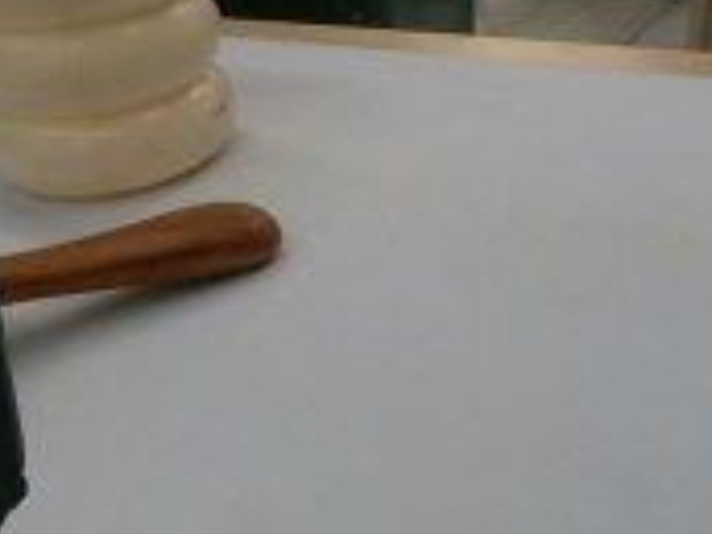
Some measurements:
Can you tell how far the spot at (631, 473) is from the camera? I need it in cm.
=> Maybe 19.1 centimeters.
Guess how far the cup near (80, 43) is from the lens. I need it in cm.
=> I'd estimate 32.2 centimeters.
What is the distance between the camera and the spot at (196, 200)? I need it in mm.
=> About 344 millimeters.
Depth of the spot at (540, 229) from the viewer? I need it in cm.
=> 29.5 centimeters.
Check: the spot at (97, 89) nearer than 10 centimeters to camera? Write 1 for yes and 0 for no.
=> 0
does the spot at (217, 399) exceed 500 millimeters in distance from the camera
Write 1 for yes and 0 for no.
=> 0
